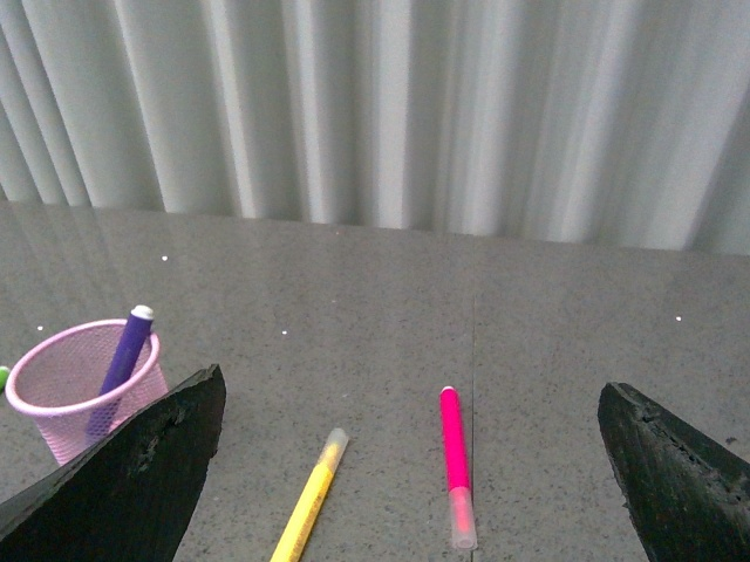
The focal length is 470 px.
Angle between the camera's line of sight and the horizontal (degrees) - 31°
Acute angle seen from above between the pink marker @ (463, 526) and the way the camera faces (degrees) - 3°
